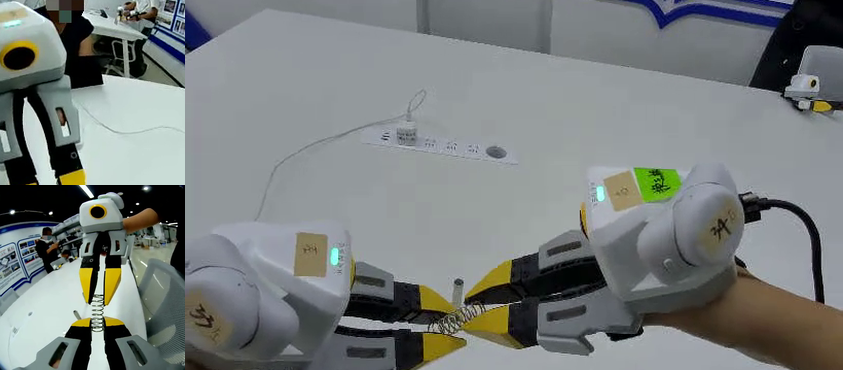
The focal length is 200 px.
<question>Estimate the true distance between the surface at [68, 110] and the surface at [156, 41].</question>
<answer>4.34 m</answer>
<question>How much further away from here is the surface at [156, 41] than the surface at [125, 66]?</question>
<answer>1.83 m</answer>
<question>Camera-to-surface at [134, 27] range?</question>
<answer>2.65 m</answer>
